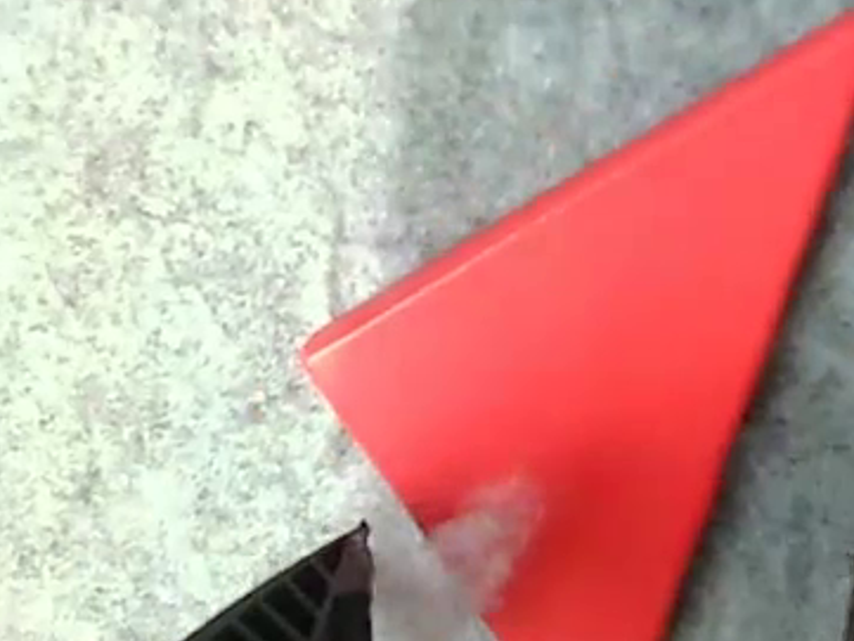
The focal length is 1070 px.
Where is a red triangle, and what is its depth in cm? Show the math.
Position in the image: (623, 355)
Endpoints: (416, 270), (752, 396)
Size in pixels = √((752 − 416)² + (396 − 270)²) = 359 px
Physical size ≈ 4.0 cm
Distance = focal length × physical size ÷ size in pixels = 1070 × 4.0 ÷ 359 = 11.9 cm
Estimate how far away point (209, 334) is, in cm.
13.1
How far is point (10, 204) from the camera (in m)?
0.13
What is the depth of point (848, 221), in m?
0.12
